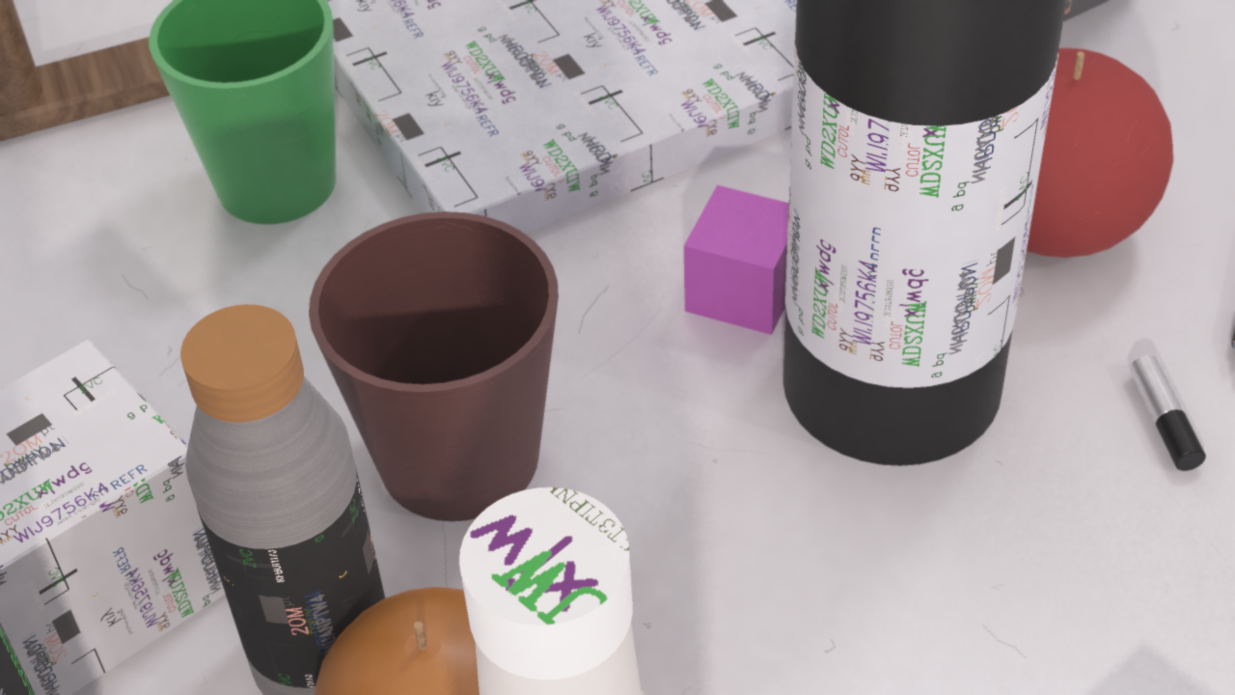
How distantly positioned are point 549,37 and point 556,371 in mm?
163

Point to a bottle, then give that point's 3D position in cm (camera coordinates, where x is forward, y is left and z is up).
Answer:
[276, 495], at (51.0, 9.1, -4.0)

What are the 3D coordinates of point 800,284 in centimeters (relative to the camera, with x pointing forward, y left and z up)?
(61.1, -5.8, 2.0)

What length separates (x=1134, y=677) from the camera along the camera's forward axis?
583mm

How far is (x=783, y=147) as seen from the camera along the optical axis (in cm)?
75.2

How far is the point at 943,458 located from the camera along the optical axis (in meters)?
0.643

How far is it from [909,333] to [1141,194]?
126 millimetres

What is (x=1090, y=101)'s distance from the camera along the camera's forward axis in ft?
2.160

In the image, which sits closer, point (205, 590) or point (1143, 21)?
point (205, 590)

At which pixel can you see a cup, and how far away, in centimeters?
(260,121), 68.7 centimeters

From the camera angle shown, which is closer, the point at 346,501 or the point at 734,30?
the point at 346,501

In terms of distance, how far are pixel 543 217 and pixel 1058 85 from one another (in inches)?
7.68

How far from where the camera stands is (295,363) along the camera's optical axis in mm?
497

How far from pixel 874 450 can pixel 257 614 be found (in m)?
0.213

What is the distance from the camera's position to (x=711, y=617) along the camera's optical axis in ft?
1.982

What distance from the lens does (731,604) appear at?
0.607 metres

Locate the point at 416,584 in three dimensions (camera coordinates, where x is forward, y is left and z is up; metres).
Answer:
(0.617, 0.065, -0.076)

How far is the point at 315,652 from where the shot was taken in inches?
22.11

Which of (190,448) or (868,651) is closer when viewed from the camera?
(190,448)
